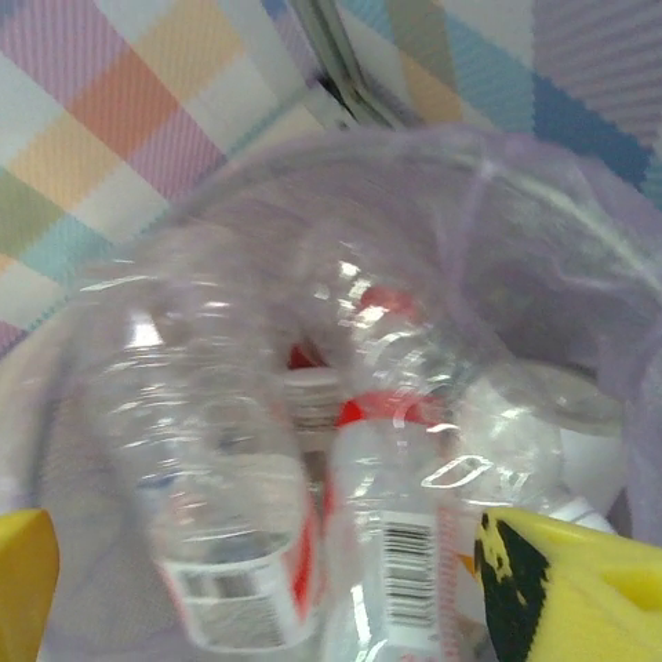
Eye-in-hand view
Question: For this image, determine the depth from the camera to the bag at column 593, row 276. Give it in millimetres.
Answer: about 169 mm

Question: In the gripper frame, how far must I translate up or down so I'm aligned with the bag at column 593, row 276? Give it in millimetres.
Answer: up: 14 mm

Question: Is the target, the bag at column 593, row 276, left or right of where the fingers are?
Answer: right

